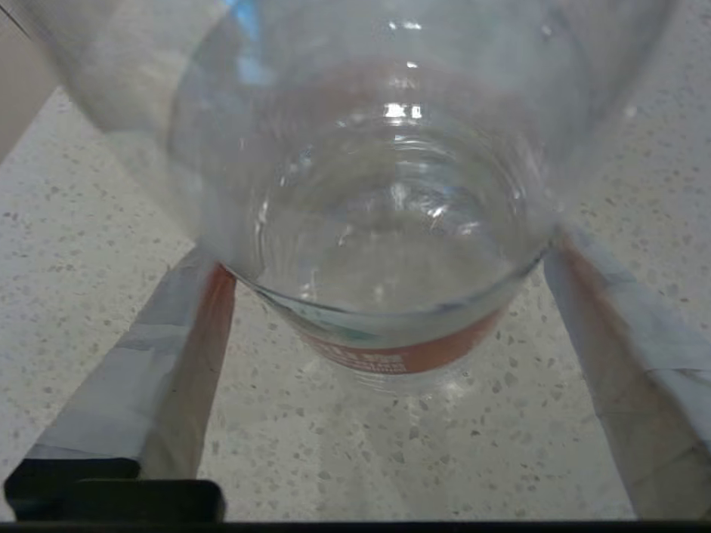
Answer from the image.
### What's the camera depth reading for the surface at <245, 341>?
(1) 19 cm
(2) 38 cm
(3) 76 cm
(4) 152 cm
1

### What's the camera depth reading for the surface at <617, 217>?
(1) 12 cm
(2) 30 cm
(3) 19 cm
3

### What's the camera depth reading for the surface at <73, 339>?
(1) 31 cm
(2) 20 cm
2

